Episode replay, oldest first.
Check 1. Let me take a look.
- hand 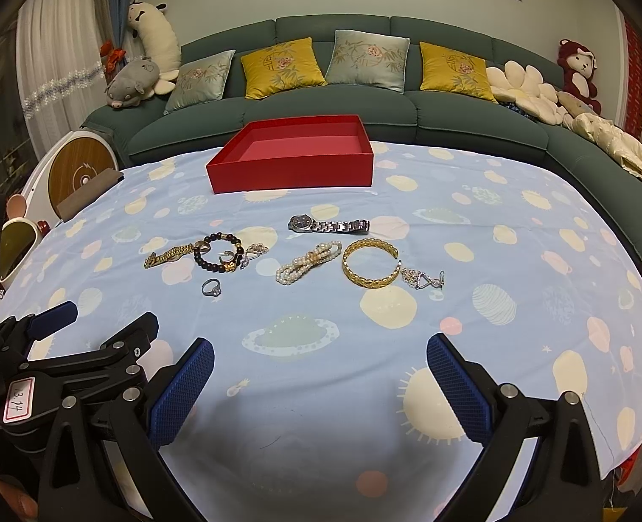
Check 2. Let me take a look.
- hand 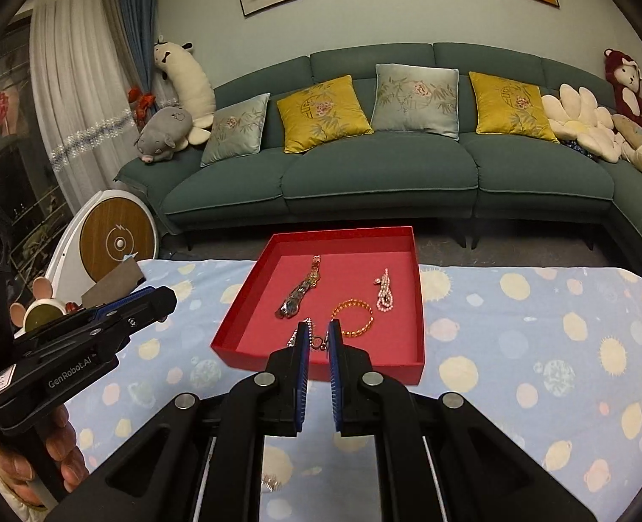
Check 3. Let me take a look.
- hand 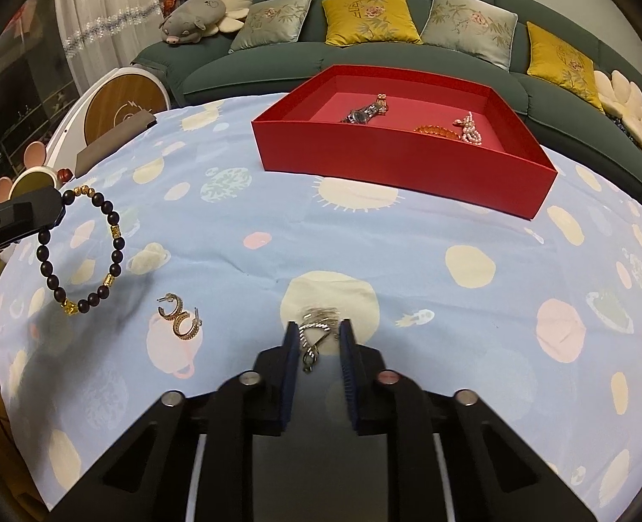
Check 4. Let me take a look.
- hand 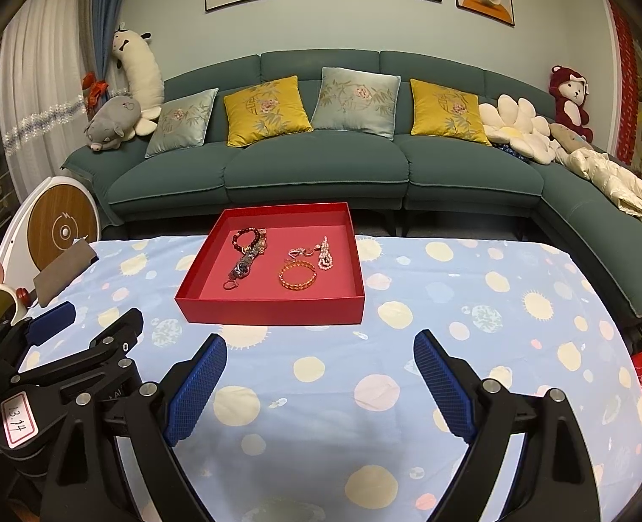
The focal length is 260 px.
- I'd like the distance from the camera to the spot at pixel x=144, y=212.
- 104.3 cm
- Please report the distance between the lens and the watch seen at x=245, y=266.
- 40.3 cm
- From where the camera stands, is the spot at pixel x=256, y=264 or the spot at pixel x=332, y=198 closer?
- The spot at pixel x=256, y=264
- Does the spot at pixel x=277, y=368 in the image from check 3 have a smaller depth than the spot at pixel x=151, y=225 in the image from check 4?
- Yes
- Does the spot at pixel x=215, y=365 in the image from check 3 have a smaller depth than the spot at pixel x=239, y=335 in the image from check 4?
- Yes
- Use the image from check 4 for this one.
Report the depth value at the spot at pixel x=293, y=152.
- 94.7 cm
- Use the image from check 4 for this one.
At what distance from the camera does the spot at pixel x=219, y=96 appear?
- 122.0 cm
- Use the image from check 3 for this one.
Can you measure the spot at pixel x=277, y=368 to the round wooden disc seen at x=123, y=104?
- 123.9 cm
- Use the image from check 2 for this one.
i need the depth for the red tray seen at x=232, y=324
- 32.9 cm
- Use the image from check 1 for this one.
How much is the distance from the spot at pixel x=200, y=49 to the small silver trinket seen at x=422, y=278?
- 196.1 cm
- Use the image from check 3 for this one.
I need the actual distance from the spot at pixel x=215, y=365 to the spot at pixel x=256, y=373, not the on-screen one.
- 5.5 cm
